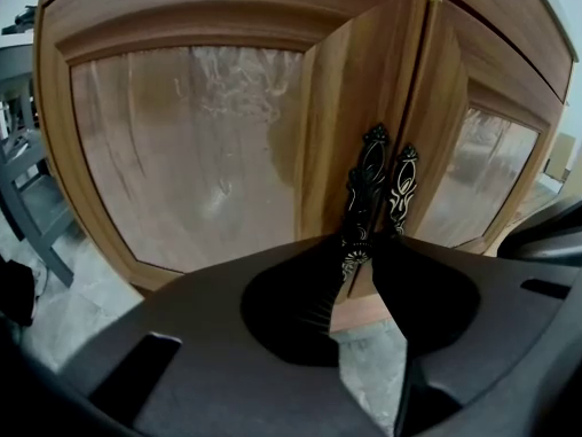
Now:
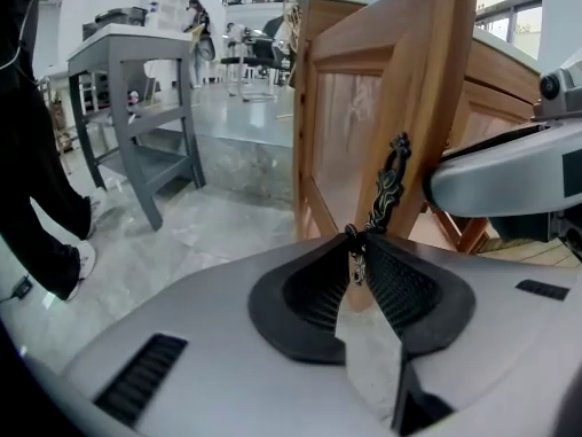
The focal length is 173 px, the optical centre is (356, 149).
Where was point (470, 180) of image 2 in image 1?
moved
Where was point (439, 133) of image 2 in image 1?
moved
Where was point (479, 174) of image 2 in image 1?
moved
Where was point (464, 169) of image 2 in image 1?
moved
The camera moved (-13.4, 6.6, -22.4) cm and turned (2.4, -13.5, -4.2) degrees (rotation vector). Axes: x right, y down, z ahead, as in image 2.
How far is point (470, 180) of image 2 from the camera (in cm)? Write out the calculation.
In image 1: it moved, so can't triangulate
Depth ≈ 6.8 cm
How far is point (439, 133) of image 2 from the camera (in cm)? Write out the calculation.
In image 1: it moved, so can't triangulate
Depth ≈ 9.5 cm
